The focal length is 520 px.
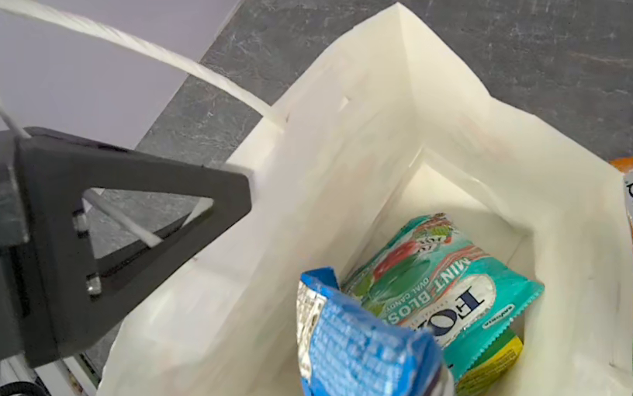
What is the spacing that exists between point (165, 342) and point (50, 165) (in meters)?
0.092

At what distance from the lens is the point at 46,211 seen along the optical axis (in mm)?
176

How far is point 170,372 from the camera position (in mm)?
242

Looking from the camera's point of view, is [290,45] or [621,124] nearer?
[621,124]

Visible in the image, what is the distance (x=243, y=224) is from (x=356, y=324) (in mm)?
142

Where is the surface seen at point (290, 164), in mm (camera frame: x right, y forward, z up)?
(-10, 235, 15)

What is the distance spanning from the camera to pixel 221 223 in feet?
0.720

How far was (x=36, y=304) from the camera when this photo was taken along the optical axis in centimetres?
18.2

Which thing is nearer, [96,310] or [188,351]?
[96,310]

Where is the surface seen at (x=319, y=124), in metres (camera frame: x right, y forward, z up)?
(0.003, 0.235, 0.032)

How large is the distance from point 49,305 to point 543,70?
44.0cm

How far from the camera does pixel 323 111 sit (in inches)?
9.24

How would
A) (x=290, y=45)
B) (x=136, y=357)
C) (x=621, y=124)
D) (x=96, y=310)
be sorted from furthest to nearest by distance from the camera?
(x=290, y=45), (x=621, y=124), (x=136, y=357), (x=96, y=310)

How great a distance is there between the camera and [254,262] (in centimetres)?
24.5

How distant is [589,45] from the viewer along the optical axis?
1.499 feet

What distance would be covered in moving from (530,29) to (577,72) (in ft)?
0.215

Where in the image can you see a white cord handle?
[111,36]

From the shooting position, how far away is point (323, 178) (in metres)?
0.251
